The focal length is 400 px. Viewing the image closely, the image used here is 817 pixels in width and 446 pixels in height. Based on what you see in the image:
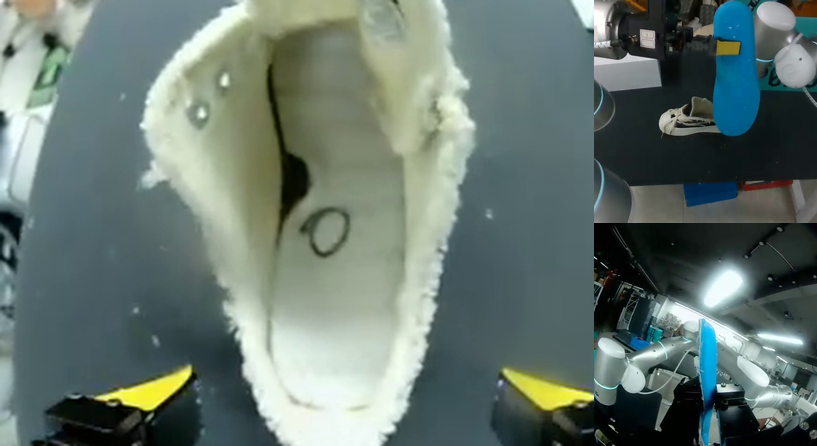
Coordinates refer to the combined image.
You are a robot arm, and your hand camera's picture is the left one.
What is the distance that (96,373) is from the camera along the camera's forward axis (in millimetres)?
188

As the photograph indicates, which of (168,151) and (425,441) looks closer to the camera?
(168,151)

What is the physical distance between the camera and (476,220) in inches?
7.69

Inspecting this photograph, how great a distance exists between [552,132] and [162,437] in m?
0.25

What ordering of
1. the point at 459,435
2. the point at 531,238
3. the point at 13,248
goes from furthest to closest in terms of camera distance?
1. the point at 13,248
2. the point at 531,238
3. the point at 459,435

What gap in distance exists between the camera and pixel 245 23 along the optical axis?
0.13 metres

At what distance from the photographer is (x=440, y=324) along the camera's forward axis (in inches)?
7.19

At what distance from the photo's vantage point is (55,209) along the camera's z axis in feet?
0.70

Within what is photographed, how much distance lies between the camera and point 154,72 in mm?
235

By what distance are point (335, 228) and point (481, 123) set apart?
0.363ft

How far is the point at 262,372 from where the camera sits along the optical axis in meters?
0.14

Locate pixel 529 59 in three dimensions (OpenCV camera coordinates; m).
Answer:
(0.154, -0.115, 0.222)

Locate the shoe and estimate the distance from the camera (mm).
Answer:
(322, 207), 191 mm

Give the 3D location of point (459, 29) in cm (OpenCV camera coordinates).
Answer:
(10.6, -13.3, 23.0)

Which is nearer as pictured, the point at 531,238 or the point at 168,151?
the point at 168,151

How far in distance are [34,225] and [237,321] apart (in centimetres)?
16.8

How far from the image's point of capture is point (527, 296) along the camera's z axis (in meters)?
0.18

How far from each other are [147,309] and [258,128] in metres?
0.11
